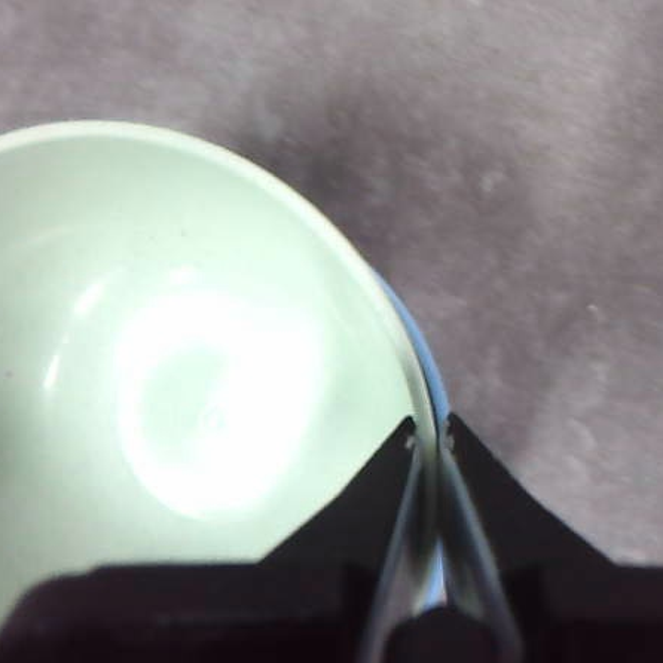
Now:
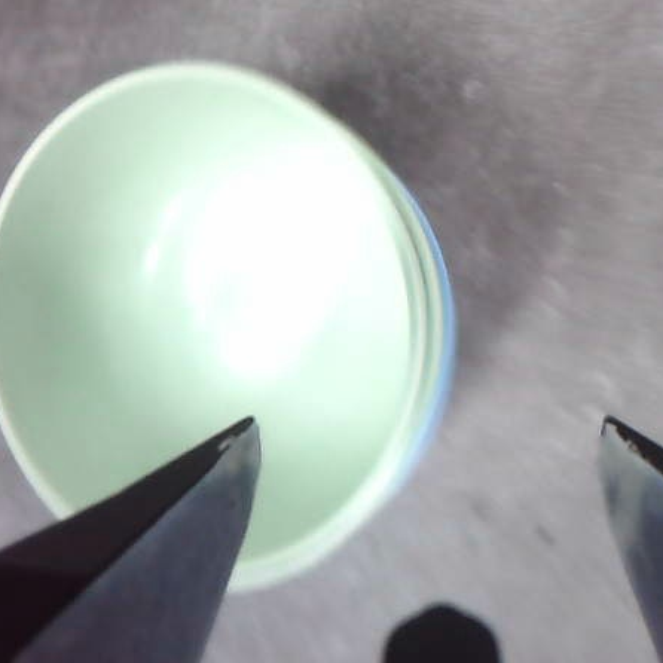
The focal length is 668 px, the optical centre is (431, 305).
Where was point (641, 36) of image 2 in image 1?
out of view
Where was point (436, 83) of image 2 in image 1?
[449, 171]
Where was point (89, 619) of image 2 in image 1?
on the gripper
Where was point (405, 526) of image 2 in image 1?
out of view
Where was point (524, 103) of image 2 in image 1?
[555, 203]
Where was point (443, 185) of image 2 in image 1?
[451, 296]
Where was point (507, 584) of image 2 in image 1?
out of view
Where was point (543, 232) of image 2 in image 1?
[572, 365]
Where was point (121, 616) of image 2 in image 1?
on the gripper
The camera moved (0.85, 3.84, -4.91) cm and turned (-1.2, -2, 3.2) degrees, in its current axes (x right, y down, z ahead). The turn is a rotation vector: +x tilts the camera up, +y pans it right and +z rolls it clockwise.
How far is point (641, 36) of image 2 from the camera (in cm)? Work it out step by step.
Match in image 1: out of view, so can't triangulate
Depth ≈ 24.5 cm
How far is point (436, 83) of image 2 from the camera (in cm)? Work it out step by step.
Match in image 1: (449, 171)
Lens distortion: small
Corrected for the turn = (449, 171) rotated by (1.2, 2, -3.2) degrees = (465, 155)
Disparity in y = 155 − 83 = 72 px
Pixels from centre = 155 − 305 = -150 px
Depth = (focal length × move down − pixels from centre × move ahead) ÷ disparity = (668 × 3.84 − (-150) × (-4.91)) ÷ 72 = (2565.12 − 736.5) ÷ 72 = 1828.62 ÷ 72 = 25.4 cm
